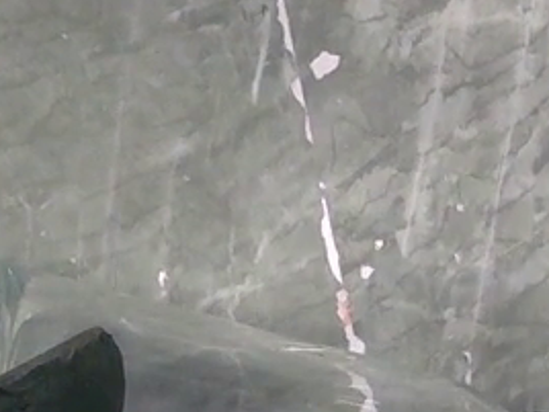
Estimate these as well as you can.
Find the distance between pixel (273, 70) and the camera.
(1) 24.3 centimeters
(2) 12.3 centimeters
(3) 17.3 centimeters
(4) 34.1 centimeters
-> (1) 24.3 centimeters
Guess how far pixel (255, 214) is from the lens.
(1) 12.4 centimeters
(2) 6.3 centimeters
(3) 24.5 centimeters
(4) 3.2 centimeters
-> (3) 24.5 centimeters
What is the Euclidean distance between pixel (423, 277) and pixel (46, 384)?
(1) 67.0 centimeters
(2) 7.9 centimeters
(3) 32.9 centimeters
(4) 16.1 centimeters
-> (4) 16.1 centimeters
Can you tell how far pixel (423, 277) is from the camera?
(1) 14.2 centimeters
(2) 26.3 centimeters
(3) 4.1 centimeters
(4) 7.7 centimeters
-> (2) 26.3 centimeters
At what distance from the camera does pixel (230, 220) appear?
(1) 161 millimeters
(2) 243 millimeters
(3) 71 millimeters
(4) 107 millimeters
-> (2) 243 millimeters
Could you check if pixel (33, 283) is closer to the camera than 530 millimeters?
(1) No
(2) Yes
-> (2) Yes
